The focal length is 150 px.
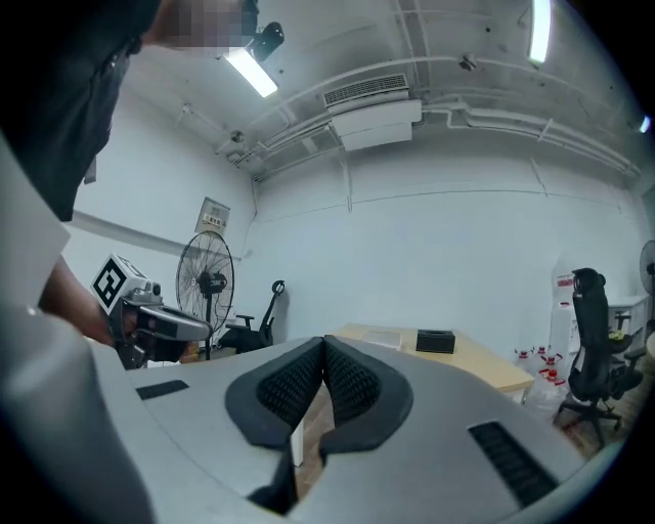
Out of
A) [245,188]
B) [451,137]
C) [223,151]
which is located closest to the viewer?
[451,137]

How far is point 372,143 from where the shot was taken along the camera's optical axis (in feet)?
5.215

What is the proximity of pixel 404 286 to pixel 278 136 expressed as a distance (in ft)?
7.916

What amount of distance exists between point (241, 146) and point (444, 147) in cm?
281.3

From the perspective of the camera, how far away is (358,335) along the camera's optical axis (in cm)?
104.3

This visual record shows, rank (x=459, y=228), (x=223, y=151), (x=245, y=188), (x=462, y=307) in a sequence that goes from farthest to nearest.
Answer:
(x=245, y=188) → (x=223, y=151) → (x=459, y=228) → (x=462, y=307)

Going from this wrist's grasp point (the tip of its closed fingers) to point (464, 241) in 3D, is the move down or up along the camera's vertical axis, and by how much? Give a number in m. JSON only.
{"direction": "up", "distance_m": 0.232}

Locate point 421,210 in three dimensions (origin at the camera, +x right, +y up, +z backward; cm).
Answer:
(97.2, 51.4, -142.5)

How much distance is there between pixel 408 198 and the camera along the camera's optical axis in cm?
150.3

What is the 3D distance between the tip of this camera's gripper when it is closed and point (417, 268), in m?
1.505

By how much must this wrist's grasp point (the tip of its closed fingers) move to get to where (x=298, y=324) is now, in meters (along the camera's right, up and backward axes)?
(-0.344, -0.732, -1.652)

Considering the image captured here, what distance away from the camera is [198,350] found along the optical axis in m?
1.418

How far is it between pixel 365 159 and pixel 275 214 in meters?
1.555

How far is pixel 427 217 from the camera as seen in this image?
4.551ft

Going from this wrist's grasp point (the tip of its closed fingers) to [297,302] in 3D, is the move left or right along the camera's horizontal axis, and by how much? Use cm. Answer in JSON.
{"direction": "left", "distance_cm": 36.2}

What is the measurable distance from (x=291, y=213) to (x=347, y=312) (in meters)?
1.567

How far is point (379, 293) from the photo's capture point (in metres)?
1.452

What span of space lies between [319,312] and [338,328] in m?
0.269

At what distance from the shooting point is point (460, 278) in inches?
45.37

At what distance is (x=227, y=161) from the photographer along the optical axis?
6.573 feet

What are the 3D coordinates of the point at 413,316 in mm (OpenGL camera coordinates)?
(793, -525, -1266)

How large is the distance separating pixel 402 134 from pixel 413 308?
1.897m

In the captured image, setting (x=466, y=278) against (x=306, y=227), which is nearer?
(x=466, y=278)

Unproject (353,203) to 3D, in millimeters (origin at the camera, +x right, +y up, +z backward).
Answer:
(313, 680, -1779)

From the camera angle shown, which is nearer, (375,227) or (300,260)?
(375,227)

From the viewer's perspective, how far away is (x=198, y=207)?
1680 millimetres

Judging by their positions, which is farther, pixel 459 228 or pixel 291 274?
pixel 291 274
